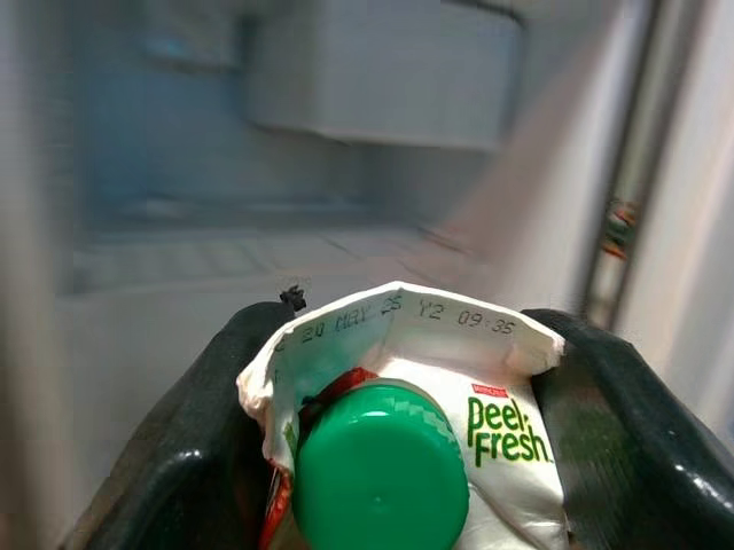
The z-distance from the camera to point x=414, y=362 is 84 mm.
From where the picture was taken, point x=700, y=135 is about 285 mm away.
The vector from point x=614, y=358 to point x=695, y=134 has a length of 291 mm.
When point x=395, y=232 and point x=695, y=134 are compared by distance to the camera, the closer is point x=695, y=134.
Point x=460, y=274 is at a depth of 477 mm.
Out of point x=420, y=131 and point x=614, y=358, closest to the camera is point x=614, y=358.
